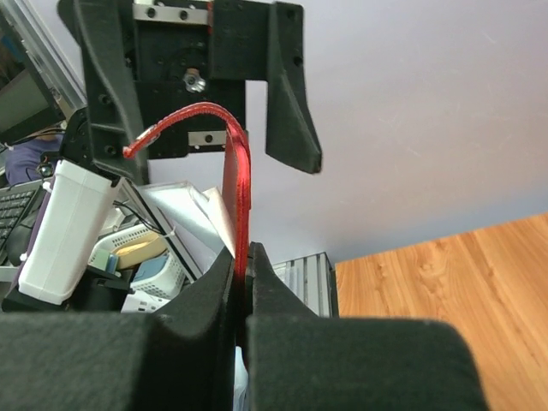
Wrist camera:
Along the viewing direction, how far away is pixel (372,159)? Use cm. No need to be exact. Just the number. 68
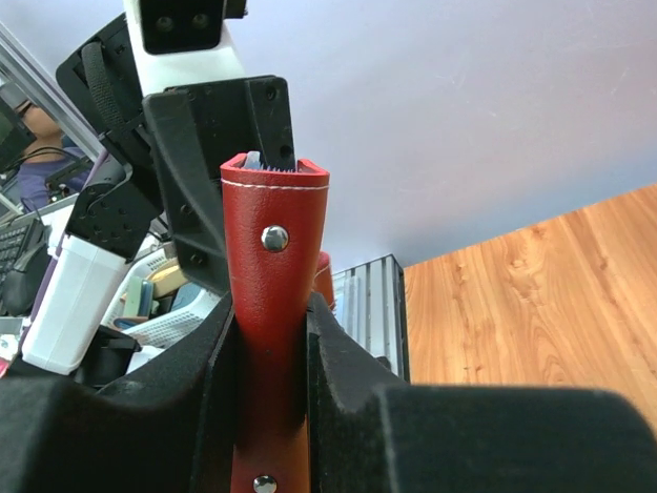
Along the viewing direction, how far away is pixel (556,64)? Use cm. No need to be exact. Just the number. 57
